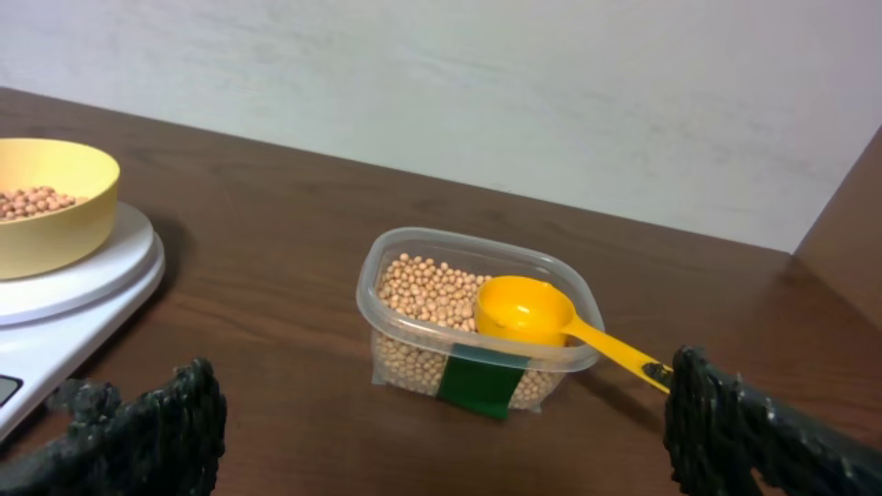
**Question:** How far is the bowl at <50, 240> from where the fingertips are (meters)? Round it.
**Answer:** 0.27

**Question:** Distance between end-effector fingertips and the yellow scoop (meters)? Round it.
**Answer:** 0.21

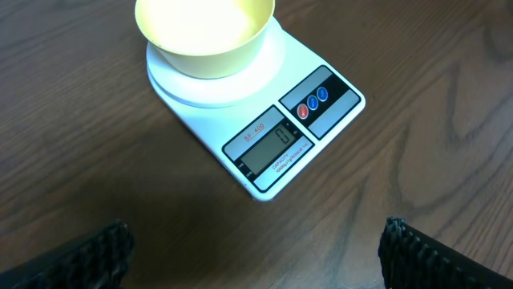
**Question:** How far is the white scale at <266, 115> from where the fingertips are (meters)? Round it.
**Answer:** 0.16

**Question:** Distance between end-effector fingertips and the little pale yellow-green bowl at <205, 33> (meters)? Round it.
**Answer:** 0.22

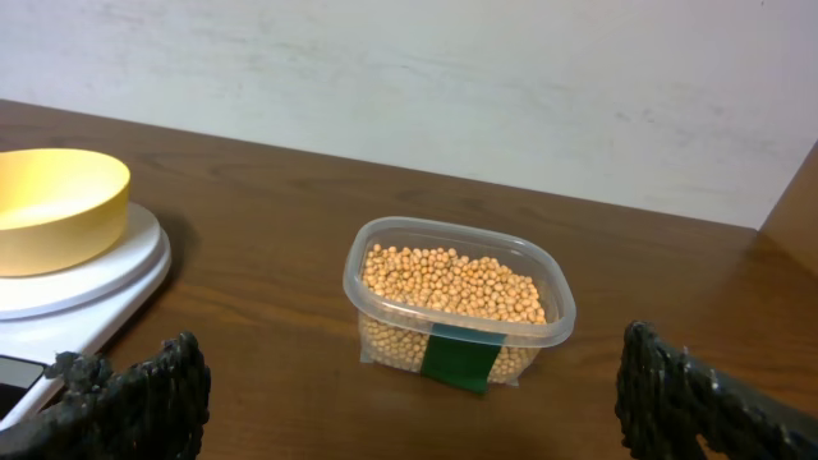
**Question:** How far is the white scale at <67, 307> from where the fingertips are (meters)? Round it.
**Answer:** 0.28

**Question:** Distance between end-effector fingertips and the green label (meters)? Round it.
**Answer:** 0.19

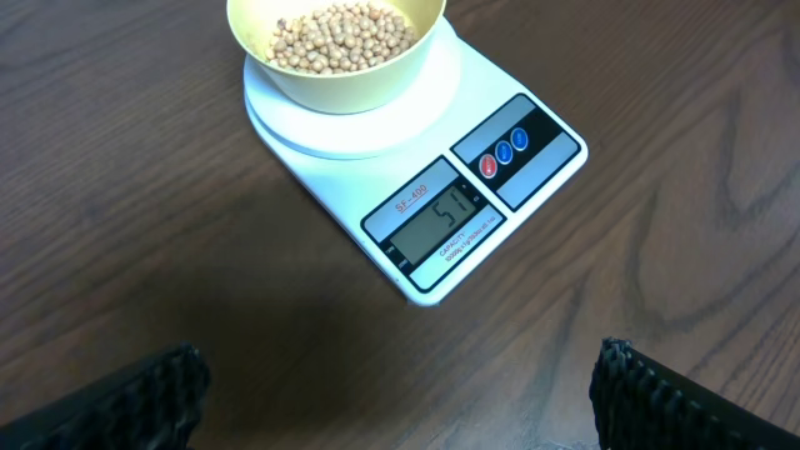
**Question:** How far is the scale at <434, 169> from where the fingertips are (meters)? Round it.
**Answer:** 0.16

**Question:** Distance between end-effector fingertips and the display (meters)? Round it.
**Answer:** 0.15

